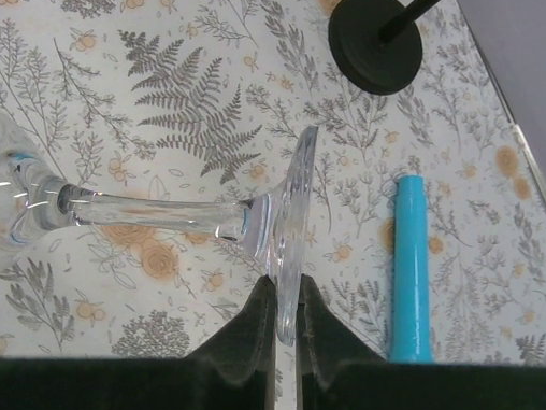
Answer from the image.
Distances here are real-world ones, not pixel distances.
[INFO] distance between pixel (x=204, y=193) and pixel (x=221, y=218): 0.249 meters
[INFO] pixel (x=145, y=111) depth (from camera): 0.373 meters
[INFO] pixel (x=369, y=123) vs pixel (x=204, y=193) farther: pixel (x=369, y=123)
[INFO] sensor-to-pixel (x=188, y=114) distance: 0.385 meters
